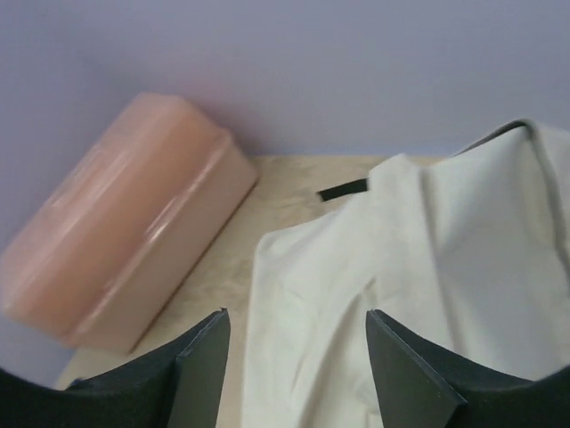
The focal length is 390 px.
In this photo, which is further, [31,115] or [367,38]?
[31,115]

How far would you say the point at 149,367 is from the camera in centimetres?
8.4

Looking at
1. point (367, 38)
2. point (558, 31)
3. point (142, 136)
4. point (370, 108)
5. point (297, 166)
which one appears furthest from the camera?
point (297, 166)

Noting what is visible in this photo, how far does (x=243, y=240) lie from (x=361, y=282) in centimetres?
41.9

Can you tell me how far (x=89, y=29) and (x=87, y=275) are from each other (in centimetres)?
43.0

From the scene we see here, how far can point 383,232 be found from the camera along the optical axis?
27.2 centimetres

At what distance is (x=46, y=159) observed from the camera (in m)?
0.747

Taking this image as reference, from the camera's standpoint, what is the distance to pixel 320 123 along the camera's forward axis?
0.603m

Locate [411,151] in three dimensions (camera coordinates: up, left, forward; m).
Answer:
(0.091, -0.184, 0.551)

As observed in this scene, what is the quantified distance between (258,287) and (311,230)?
86mm

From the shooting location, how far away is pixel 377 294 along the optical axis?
0.245 m

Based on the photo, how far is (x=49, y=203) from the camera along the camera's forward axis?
0.671 m

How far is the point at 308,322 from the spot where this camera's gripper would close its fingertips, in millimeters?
154

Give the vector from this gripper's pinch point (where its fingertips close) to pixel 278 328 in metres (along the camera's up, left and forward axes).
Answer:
(-0.061, 0.011, 0.189)

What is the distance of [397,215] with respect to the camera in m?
0.275

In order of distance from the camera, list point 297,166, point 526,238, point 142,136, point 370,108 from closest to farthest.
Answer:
point 526,238 → point 370,108 → point 142,136 → point 297,166

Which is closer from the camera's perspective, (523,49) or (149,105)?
(523,49)

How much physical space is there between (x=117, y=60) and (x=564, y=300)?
778 mm

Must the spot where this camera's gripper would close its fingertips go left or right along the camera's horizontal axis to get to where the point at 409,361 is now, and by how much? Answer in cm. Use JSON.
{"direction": "right", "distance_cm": 2.3}

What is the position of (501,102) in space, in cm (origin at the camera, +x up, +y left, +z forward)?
(12.1, -23.7, 40.8)

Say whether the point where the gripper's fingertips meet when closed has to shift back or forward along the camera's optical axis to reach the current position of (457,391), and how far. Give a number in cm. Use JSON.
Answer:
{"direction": "back", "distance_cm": 9.5}

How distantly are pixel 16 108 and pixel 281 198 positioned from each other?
1.642 ft

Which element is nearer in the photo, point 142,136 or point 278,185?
point 142,136

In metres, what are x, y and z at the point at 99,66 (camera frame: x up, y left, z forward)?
(0.294, 0.370, 0.788)

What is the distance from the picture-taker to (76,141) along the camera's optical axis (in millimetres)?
779

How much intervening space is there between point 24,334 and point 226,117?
0.557m

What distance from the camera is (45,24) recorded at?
0.726 metres
